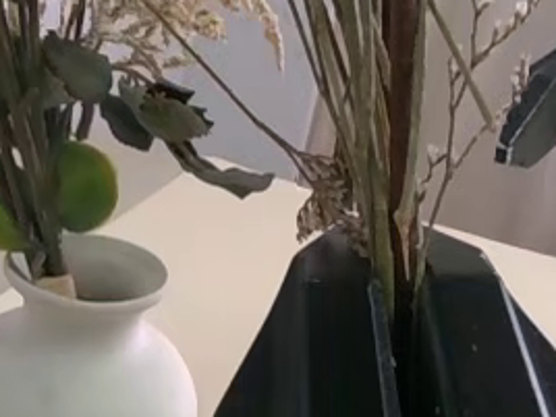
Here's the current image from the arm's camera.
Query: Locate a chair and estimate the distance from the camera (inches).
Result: no chair in view
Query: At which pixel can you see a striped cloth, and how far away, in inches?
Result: no striped cloth in this image
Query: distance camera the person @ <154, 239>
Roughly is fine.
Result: no person visible
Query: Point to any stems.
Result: <405, 106>
